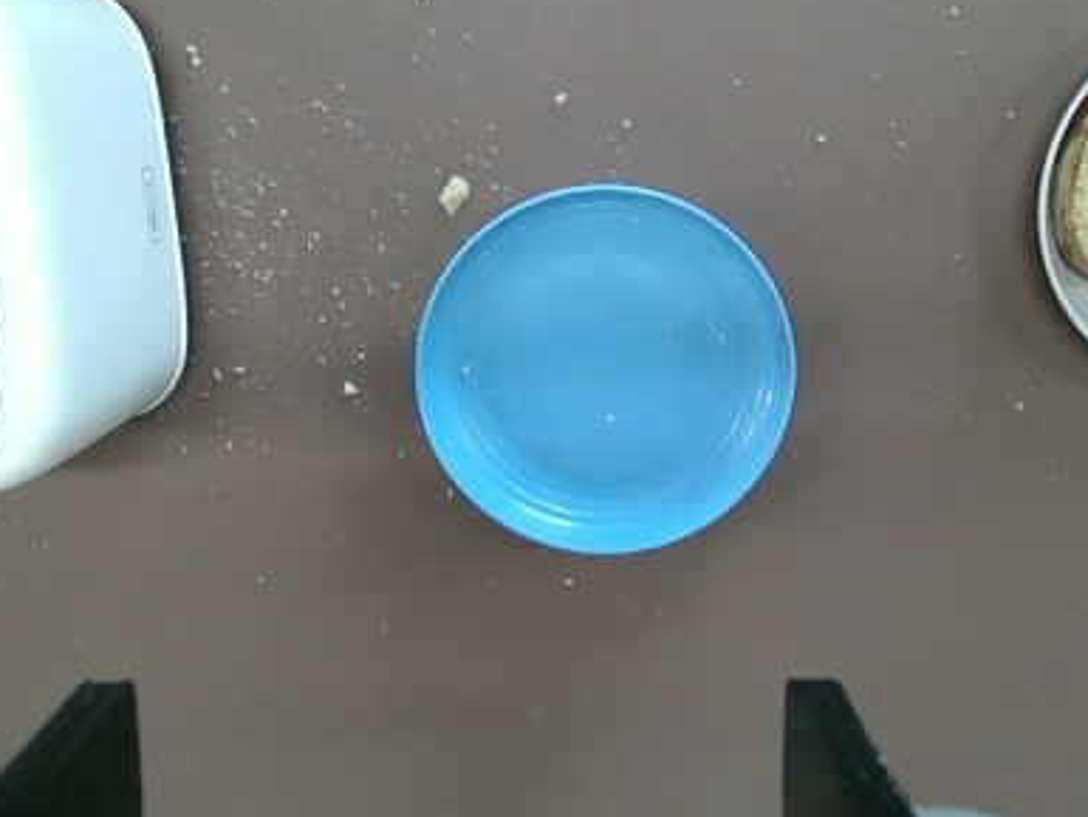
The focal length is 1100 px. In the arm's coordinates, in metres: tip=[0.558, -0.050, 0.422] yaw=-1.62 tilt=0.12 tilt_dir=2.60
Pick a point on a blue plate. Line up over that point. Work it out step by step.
Blue plate: pixel (603, 366)
Going straight down, the gripper lands at: (562, 251)
Error right in the picture ≈ 0.021 m
Error up in the picture ≈ -0.063 m
Picture right, in the arm's axes = (cos(yaw), sin(yaw)) = (cos(-1.62), sin(-1.62)) = (-0.049, -0.999)
Picture up, in the arm's axes = (-sin(yaw), cos(yaw)) = (0.999, -0.049)
Move = error right * picture right + error up * picture up = 0.021 * (-0.049, -0.999) + (-0.063) * (0.999, -0.049) = (-0.064, -0.018) m
Goal = tip + move = (0.558, -0.050) + (-0.064, -0.018) = (0.494, -0.068) m
Distance to move = sqrt((-0.064)^2 + (-0.018)^2) = 0.066 m
Lined up to begin with (within 0.02 m)? 0.066 >= 0.02, so no
